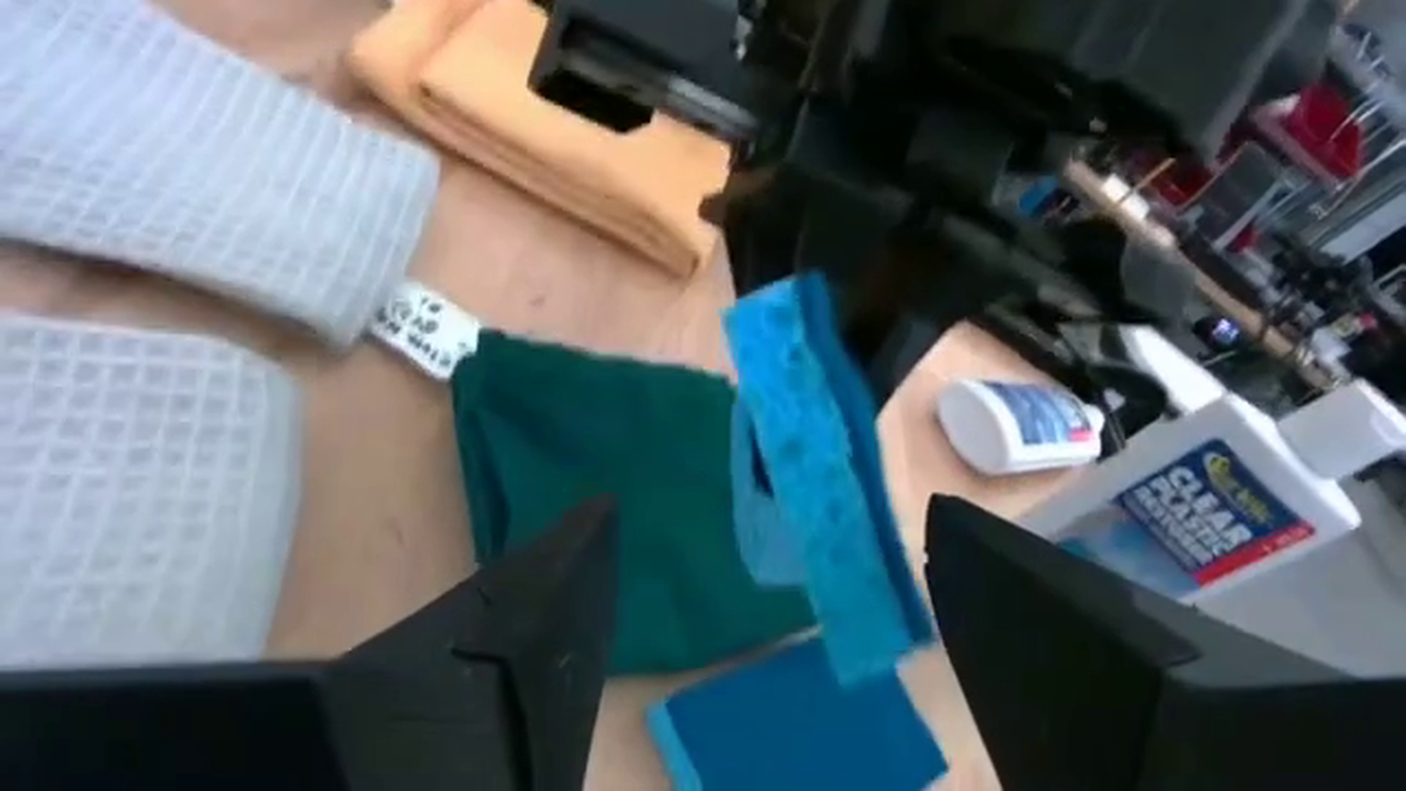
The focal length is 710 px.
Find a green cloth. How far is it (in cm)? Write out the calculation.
Pixel: (583, 425)
Endpoints: (561, 348), (675, 671)
Span in the image = √((675 − 561)² + (671 − 348)²) = 343 px
Actual span ≈ 11.5 cm
Depth = focal length × actual span ÷ span in the image = 710 × 11.5 ÷ 343 = 23.8 cm
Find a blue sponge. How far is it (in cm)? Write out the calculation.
Pixel: (802, 392)
Endpoints: (774, 285), (880, 671)
Span in the image = √((880 − 774)² + (671 − 285)²) = 400 px
Actual span ≈ 6.4 cm
Depth = focal length × actual span ÷ span in the image = 710 × 6.4 ÷ 400 = 11.4 cm
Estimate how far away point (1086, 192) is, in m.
1.948
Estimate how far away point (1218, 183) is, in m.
3.738
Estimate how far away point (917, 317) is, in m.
0.176
